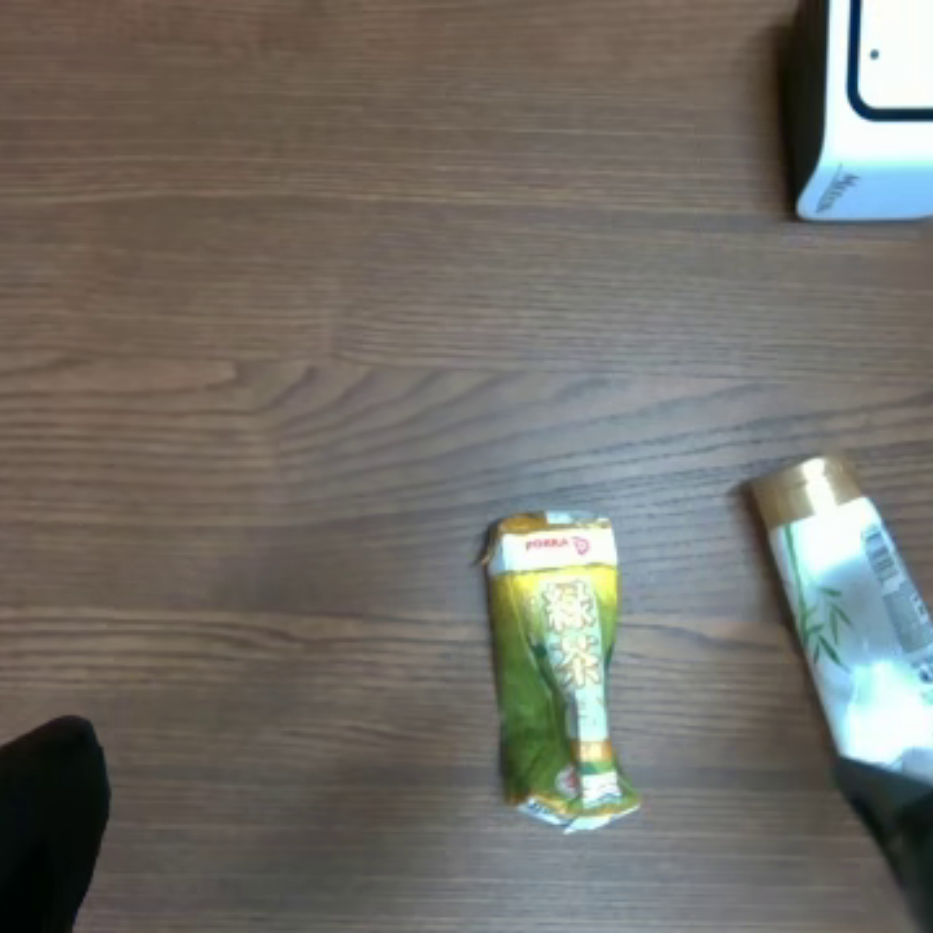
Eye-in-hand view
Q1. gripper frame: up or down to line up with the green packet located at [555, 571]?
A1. Go down.

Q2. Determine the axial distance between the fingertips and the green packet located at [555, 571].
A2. 9.5 inches in the pointing direction.

